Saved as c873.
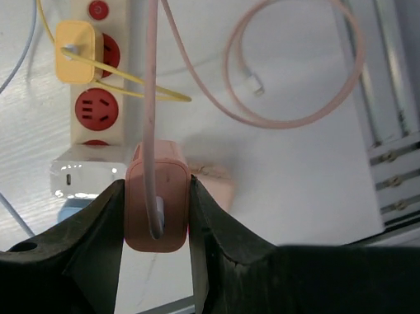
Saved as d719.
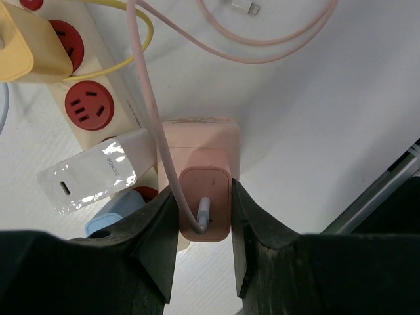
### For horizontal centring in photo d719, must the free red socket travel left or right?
right

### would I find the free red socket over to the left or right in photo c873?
left

